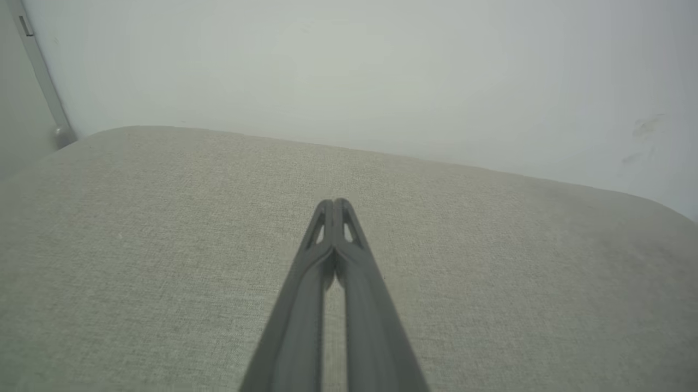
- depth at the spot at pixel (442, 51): 21.1 inches
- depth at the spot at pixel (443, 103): 23.3 inches
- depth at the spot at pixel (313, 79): 22.2 inches
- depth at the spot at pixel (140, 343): 6.3 inches
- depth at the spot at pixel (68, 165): 12.1 inches
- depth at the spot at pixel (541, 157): 26.3 inches
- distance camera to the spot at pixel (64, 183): 10.8 inches
